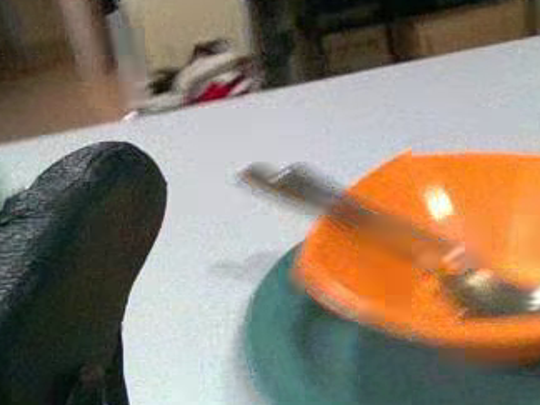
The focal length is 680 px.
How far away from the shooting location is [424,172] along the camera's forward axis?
0.379 m

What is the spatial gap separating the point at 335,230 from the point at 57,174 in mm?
267

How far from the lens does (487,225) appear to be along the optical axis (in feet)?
1.202

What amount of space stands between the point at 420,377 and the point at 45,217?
0.843 feet

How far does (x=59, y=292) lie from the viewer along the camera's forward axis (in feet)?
0.232

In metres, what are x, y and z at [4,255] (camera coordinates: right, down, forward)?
(-0.026, 0.005, 0.070)

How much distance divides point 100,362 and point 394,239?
0.907ft

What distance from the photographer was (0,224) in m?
0.076

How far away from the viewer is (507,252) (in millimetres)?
358

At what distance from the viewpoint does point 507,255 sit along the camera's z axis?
0.357m

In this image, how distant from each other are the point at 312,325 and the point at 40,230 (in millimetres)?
274

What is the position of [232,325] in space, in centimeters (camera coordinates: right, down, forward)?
(-2.0, 6.6, 37.8)

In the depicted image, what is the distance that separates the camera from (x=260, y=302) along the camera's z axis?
13.81 inches

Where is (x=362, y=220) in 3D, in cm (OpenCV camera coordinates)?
(4.7, 0.9, 34.7)

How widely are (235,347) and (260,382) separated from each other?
55 mm

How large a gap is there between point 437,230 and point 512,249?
0.133 ft

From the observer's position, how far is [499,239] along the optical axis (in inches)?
14.27

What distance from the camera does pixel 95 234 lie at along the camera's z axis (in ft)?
0.259
